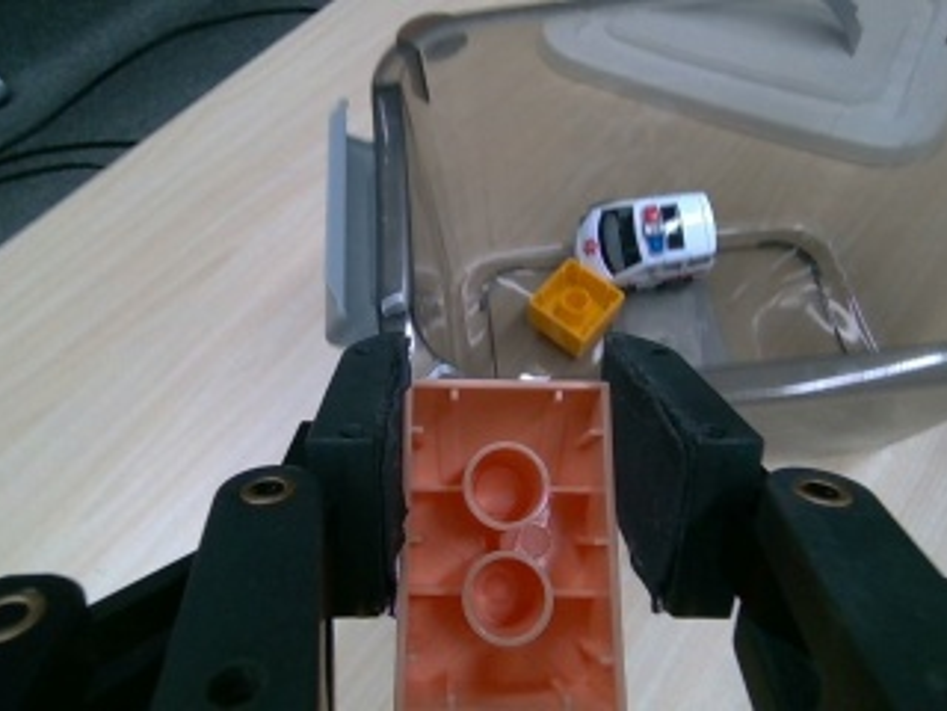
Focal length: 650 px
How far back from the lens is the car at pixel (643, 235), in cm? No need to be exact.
The camera is 29 cm from the car at pixel (643, 235).
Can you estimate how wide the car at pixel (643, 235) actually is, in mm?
40 mm, roughly.
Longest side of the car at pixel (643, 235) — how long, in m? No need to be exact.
0.06 m, roughly.
